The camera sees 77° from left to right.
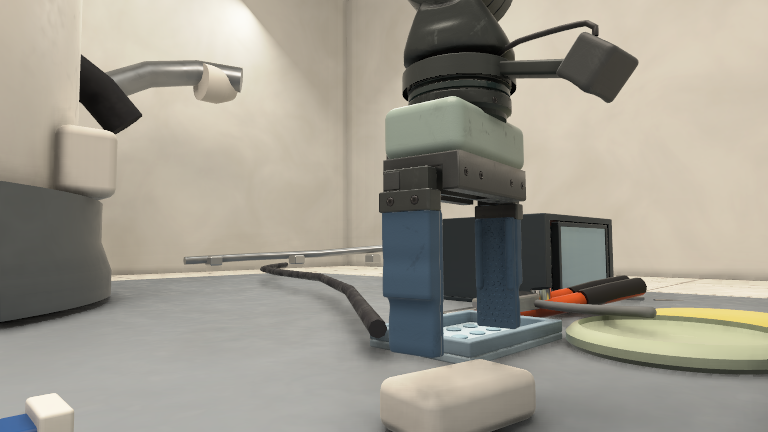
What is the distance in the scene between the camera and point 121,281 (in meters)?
1.549

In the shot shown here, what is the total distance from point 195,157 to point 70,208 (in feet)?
5.995

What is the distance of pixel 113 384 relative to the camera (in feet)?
1.238

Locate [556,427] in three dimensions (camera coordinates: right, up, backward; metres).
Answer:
(0.101, -0.124, -0.282)

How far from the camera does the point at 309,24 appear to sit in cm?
312.8

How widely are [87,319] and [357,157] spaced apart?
8.421 feet

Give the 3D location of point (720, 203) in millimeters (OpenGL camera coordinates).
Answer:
(1233, 46, -1767)

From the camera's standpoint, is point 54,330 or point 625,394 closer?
point 625,394

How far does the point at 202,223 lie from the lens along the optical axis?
2562 mm

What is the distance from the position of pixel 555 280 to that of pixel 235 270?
215.8 cm

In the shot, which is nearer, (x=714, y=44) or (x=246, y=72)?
(x=714, y=44)

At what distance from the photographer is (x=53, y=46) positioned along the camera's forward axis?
0.851m

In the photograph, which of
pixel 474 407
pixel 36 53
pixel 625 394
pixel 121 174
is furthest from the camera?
pixel 121 174

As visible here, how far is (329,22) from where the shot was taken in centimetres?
324.7

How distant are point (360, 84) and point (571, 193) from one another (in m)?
1.651

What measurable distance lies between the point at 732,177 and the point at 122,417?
2.044m

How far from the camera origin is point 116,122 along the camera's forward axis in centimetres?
179.3

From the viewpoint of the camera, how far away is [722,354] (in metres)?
0.396

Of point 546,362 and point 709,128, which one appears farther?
point 709,128

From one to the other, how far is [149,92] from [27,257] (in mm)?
1951

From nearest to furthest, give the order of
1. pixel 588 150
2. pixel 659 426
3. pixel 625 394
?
pixel 659 426, pixel 625 394, pixel 588 150

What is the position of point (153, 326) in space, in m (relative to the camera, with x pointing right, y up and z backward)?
(-0.313, -0.150, -0.655)

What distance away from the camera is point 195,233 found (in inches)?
99.72
